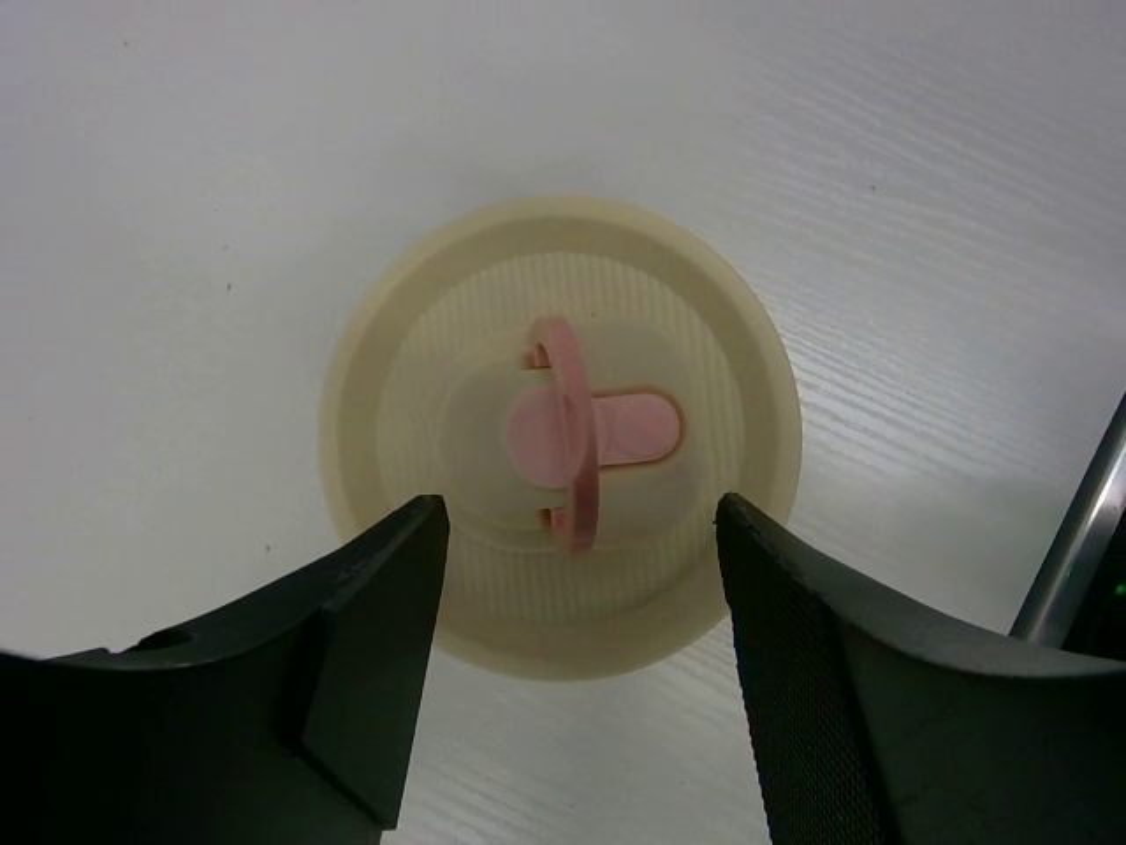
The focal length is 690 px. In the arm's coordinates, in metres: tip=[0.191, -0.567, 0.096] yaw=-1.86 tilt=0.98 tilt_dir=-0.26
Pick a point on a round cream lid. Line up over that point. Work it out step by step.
Round cream lid: pixel (447, 377)
Going straight down, the gripper lands at: (576, 512)
Offset right in the image: about -0.032 m
Offset up in the image: about 0.032 m
Image right, in the arm's axes = (cos(yaw), sin(yaw)) = (cos(-1.86), sin(-1.86)) = (-0.285, -0.958)
Image up, in the arm's axes = (-sin(yaw), cos(yaw)) = (0.958, -0.285)
Move = offset right * image right + offset up * image up = -0.032 * (-0.285, -0.958) + 0.032 * (0.958, -0.285) = (0.040, 0.022) m
New position = tip + move = (0.191, -0.567) + (0.040, 0.022) = (0.231, -0.545) m
Distance to move = sqrt(0.040^2 + 0.022^2) = 0.046 m
Lined up before moving (within 0.02 m)? 0.046 >= 0.02, so no
